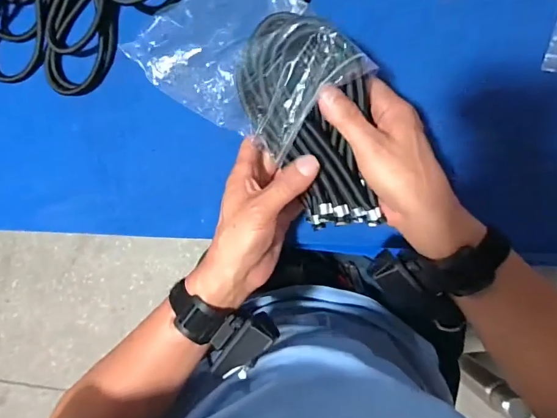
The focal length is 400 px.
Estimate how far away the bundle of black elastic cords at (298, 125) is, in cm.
33.3
